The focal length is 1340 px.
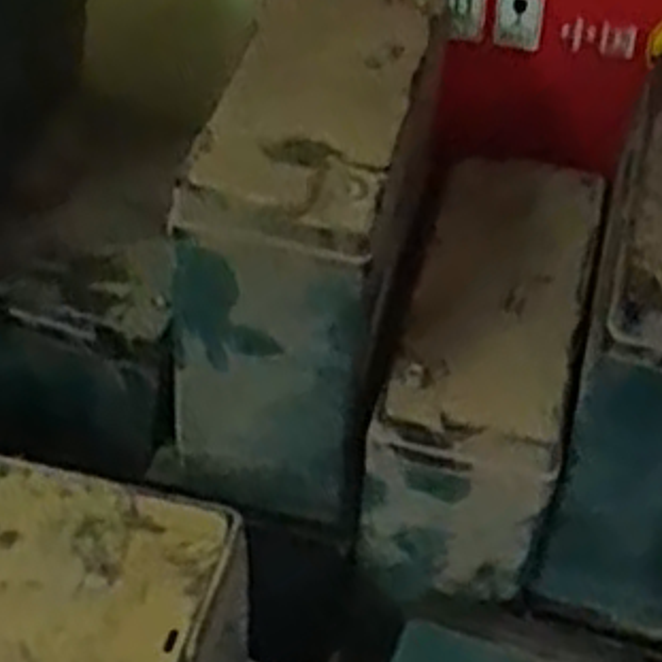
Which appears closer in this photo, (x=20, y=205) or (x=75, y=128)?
(x=20, y=205)

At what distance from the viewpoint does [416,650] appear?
0.522m

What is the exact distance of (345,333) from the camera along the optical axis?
0.495m

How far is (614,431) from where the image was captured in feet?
1.626

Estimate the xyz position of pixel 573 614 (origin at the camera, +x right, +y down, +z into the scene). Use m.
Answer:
(0.103, 0.120, 0.562)

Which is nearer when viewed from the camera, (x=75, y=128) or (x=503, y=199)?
(x=503, y=199)

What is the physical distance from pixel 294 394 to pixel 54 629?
12.7cm

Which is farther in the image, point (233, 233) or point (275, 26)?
point (275, 26)

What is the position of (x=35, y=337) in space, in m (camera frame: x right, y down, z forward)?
(-0.125, 0.003, 0.567)

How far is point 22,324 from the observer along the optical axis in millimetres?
561

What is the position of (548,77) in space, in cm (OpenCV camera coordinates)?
(10.2, -11.9, 63.7)

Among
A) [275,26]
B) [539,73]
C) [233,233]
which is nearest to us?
[233,233]

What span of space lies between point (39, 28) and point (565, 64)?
9.39 inches

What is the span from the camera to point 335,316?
48.6 cm

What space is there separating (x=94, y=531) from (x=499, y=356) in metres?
0.172

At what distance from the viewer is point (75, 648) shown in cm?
45.6

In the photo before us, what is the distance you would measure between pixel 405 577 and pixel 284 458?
3.01 inches

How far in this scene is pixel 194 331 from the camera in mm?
511

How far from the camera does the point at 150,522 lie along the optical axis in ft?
1.620

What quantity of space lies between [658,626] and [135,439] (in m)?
0.240

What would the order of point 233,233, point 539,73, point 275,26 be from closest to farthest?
point 233,233 < point 275,26 < point 539,73

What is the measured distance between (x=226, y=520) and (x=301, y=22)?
198 mm

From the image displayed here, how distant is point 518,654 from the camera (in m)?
0.518
